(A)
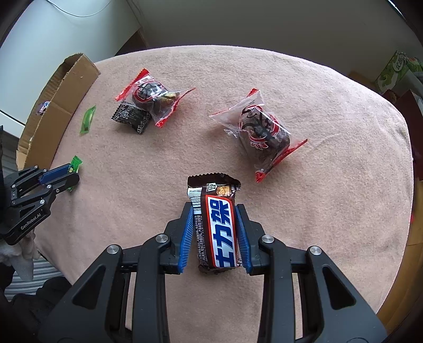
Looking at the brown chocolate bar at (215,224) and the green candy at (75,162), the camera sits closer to the brown chocolate bar.
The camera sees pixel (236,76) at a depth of 16.3 cm.
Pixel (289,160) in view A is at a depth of 13.3 cm.
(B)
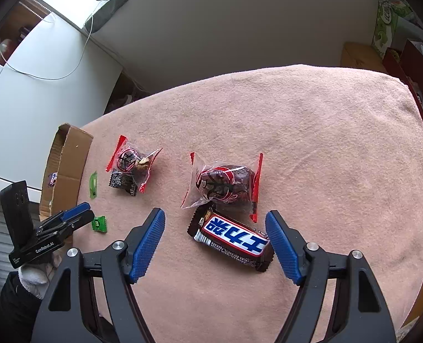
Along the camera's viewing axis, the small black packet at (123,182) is 20.4 cm out.
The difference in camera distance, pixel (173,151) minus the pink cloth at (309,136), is 5.7 cm.
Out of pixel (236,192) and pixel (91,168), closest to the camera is pixel (236,192).
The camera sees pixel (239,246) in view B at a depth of 12.1 cm.
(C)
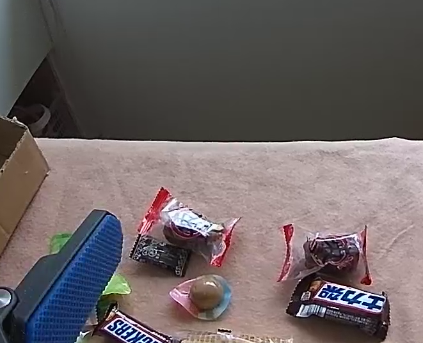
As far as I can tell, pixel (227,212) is 36.9 cm from the camera.
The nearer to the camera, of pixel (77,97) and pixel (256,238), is pixel (256,238).
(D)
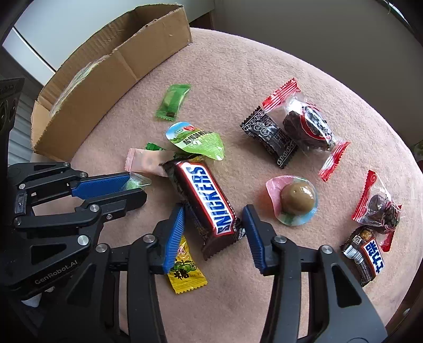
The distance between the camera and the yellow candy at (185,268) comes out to 10.4 cm.
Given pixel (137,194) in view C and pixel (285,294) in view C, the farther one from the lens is pixel (137,194) in view C.
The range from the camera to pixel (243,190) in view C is 38.2 cm.
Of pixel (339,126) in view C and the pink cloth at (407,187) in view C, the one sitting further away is pixel (339,126) in view C.
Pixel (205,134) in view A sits 15.2 cm from the camera.
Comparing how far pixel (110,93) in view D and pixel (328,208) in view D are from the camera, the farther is pixel (110,93) in view D.
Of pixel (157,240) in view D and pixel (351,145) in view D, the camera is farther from pixel (351,145) in view D.
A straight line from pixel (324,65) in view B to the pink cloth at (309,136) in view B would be 68.1 cm long.
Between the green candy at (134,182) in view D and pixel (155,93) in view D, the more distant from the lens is pixel (155,93) in view D.
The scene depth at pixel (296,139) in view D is 11.1 cm.
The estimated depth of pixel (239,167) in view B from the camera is 12.9 cm.
